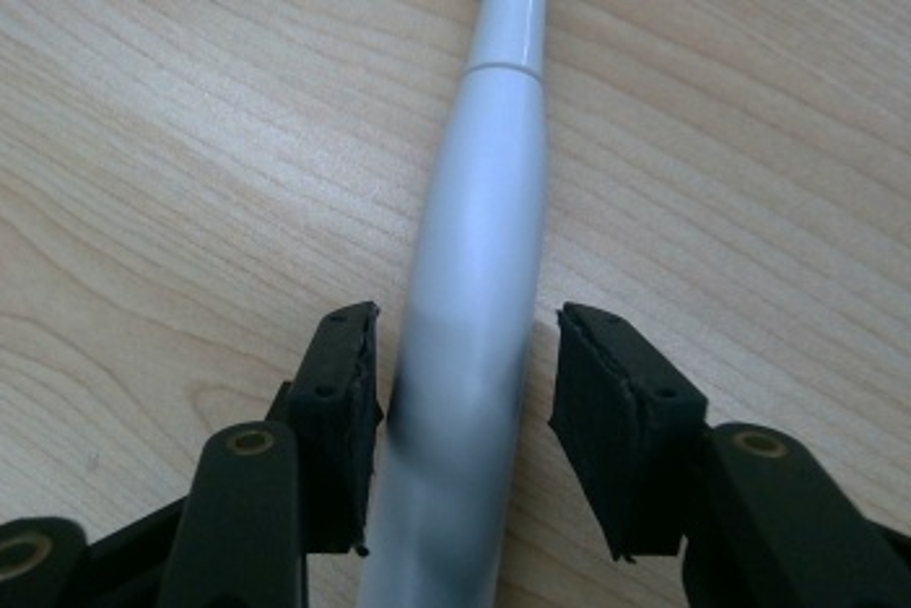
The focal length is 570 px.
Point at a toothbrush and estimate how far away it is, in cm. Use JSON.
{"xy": [452, 422], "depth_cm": 9.5}
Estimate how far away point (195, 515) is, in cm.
5.6
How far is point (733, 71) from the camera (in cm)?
12.3
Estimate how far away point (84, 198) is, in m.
0.126
